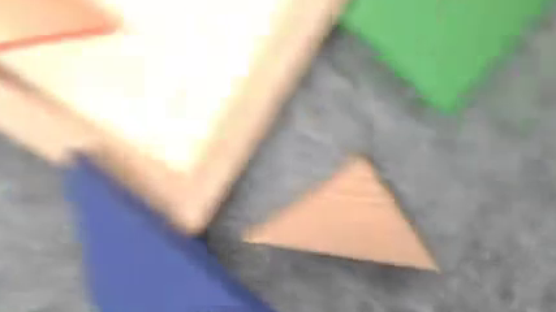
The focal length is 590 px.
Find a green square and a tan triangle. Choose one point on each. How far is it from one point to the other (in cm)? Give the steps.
Green square: pixel (444, 3), depth ≈ 12.9 cm
Tan triangle: pixel (347, 222), depth ≈ 14.3 cm
Offset in the image plane ≈ 5.1 cm
Depth offset = 14.3 - 12.9 = 1.4 cm
Total distance = √(offset in the image plane² + depth offset²) = √(5.1² + 1.4²) = 5.3 cm
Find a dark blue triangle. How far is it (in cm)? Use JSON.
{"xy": [145, 276], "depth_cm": 14.2}
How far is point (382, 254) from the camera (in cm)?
14.6
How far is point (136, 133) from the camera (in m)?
0.141
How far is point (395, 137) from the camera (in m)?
0.147
